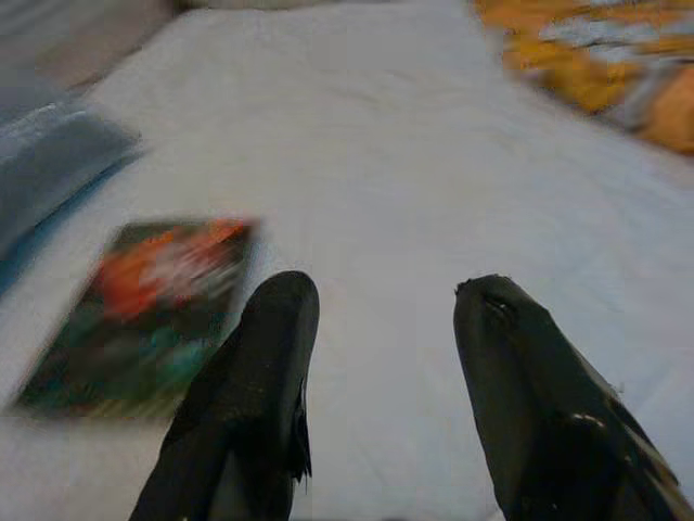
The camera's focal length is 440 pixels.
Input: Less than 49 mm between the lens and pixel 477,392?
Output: no
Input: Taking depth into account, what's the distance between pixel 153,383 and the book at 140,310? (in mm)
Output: Close to 75 mm.
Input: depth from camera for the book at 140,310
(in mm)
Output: Estimated at 378 mm.
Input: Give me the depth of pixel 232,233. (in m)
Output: The camera is 0.437 m from pixel 232,233.
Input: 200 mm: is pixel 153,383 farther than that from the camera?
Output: yes
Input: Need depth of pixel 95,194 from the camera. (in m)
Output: Estimated at 0.525 m.
